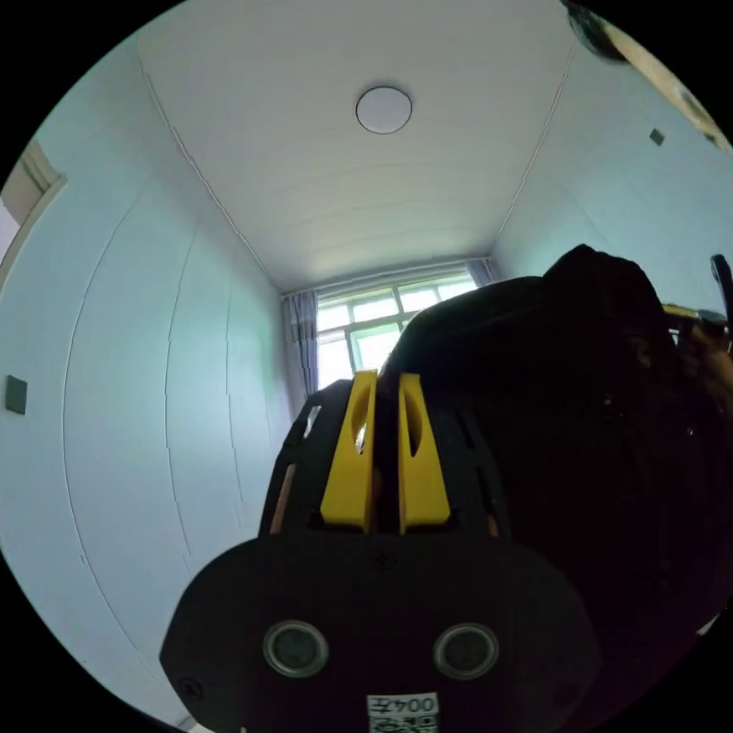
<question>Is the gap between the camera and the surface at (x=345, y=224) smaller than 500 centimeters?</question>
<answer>yes</answer>
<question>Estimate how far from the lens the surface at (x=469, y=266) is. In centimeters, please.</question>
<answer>321.9 centimeters</answer>
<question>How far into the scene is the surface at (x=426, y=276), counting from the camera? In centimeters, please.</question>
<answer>327.0 centimeters</answer>
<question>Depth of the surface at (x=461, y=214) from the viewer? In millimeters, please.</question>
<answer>2477 millimeters</answer>
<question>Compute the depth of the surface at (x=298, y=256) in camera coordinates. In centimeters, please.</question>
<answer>269.5 centimeters</answer>
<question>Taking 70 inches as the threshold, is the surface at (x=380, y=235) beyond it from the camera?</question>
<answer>yes</answer>
